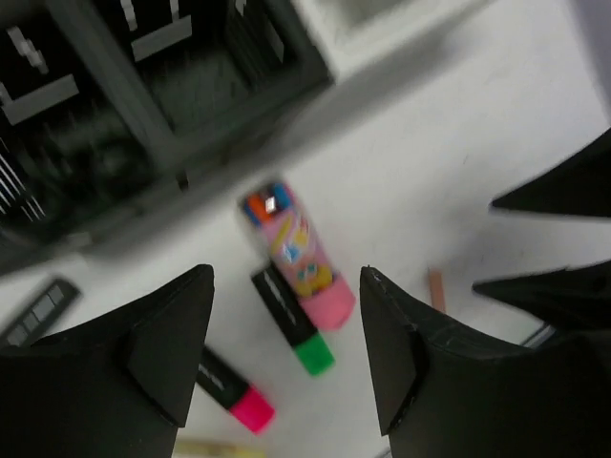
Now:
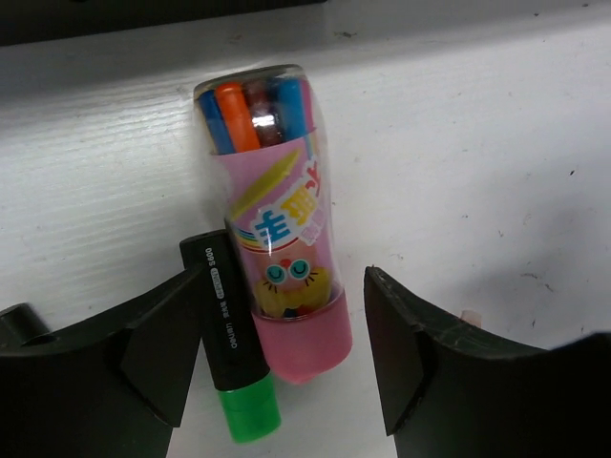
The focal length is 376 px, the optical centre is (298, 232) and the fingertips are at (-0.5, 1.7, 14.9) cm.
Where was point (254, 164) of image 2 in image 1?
[274, 227]
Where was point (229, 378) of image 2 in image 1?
[296, 340]
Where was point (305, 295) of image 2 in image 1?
[319, 280]
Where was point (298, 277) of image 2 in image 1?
[312, 272]
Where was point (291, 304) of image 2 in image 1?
[314, 288]
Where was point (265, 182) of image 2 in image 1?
[281, 233]
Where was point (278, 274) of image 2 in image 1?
[302, 275]
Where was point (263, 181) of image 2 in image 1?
[280, 233]
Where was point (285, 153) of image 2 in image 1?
[285, 216]
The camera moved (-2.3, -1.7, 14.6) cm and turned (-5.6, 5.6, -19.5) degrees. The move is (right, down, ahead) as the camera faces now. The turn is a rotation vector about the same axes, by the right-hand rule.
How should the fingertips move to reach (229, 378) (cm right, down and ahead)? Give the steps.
Match in image 1: (296, 340)
Lens distortion: small
Without the rotation = (296, 340) rotated by (5.6, -5.6, 19.5) degrees = (231, 290)
Parallax in y = 290 - 378 = -88 px
Pixels from centre = 290 - 232 = 58 px
Depth = (focal length × move down - pixels from centre × move ahead) / parallax = (376 × (-1.7) - 58 × 14.6) / (-88) = (-639.2 - 846.8) / (-88) = -1486 / (-88) = 16.9 cm
Right of the camera = (x - centre x) × depth / focal length = (229 - 298) × 16.9 / 376 = -3.1 cm
Down from the camera = (y - centre y) × depth / focal length = (378 - 232) × 16.9 / 376 = 6.6 cm
Offset = (right, down, depth) - fingertips = (-3.1, 6.6, 16.9) - (-0.5, 1.7, 14.9) = (-2.6, 4.9, 2.0) cm
Between the fingers? no
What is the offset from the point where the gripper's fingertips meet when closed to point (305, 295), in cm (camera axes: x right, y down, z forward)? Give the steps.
Match in image 1: (319, 280)
Lens distortion: small
Without the rotation = (319, 280) rotated by (5.6, -5.6, 19.5) degrees = (272, 242)
Parallax in y = 242 - 295 = -53 px
Pixels from centre = 242 - 232 = 10 px
Depth = (focal length × move down - pixels from centre × move ahead) / parallax = (376 × (-1.7) - 10 × 14.6) / (-53) = (-639.2 - 146) / (-53) = -785.2 / (-53) = 14.8 cm
Right of the camera = (x - centre x) × depth / focal length = (305 - 298) × 14.8 / 376 = 0.3 cm
Down from the camera = (y - centre y) × depth / focal length = (295 - 232) × 14.8 / 376 = 2.5 cm
Offset = (right, down, depth) - fingertips = (0.3, 2.5, 14.8) - (-0.5, 1.7, 14.9) = (0.8, 0.8, -0.1) cm
Between the fingers? yes
